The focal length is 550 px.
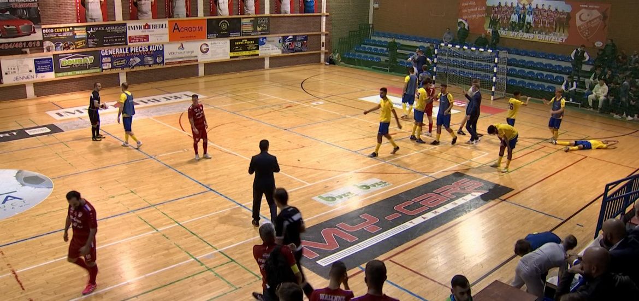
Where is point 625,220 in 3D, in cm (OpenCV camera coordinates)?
(467, 106, 842)

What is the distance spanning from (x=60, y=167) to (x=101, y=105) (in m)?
2.41

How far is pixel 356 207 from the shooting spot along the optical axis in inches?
451

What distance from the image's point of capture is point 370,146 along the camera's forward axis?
619 inches

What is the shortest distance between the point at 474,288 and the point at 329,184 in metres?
4.94

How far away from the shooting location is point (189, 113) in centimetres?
1348

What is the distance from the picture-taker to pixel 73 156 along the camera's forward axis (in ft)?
47.2

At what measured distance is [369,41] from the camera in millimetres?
32750

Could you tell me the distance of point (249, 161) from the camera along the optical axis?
14.2 meters

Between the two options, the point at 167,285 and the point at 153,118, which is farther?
the point at 153,118

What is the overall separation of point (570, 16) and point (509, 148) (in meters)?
14.5

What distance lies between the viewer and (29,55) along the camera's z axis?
20562 millimetres

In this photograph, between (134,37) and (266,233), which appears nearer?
(266,233)

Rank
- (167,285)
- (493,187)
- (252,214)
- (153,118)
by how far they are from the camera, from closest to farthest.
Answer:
(167,285) → (252,214) → (493,187) → (153,118)

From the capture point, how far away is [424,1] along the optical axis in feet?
100

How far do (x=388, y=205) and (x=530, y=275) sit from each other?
4.94 meters

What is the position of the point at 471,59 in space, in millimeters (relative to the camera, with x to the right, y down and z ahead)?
(7003, -4177, 25453)

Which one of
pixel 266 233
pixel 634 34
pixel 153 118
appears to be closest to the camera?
pixel 266 233

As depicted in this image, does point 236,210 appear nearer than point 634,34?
Yes

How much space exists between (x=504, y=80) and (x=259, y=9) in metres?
12.4

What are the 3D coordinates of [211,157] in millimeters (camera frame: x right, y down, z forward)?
(-2846, 179, 14461)

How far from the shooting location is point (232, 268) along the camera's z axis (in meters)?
8.91

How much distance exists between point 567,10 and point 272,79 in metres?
13.9
